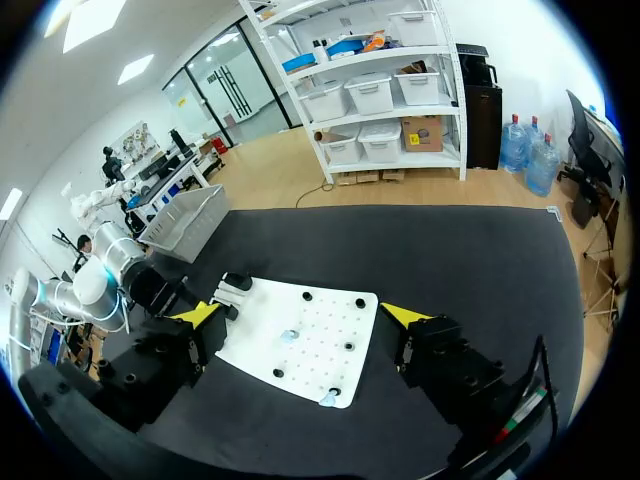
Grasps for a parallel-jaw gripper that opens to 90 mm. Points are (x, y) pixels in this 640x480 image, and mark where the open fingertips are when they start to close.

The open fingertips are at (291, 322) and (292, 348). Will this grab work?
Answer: Yes

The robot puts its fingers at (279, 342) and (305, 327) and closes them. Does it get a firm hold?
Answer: No

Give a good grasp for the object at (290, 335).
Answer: [[288, 325], [290, 345]]

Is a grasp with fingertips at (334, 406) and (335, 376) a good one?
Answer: Yes

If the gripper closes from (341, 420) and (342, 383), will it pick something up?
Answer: No

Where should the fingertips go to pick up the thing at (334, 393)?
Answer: [[333, 403], [335, 379]]

